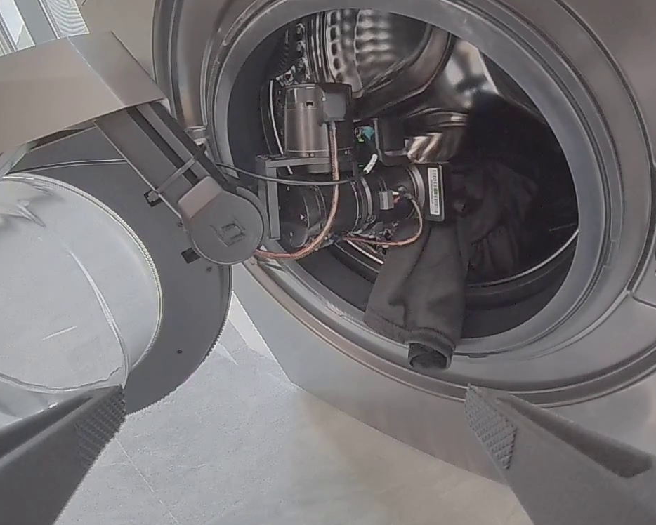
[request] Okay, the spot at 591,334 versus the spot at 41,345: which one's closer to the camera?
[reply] the spot at 591,334
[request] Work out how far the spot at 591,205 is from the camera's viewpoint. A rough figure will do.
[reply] 17 cm
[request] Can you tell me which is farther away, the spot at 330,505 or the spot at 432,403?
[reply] the spot at 330,505
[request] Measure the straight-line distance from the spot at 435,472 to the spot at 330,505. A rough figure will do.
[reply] 17 cm
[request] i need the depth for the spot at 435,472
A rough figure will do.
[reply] 53 cm
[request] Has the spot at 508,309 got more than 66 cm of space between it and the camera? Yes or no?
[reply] no
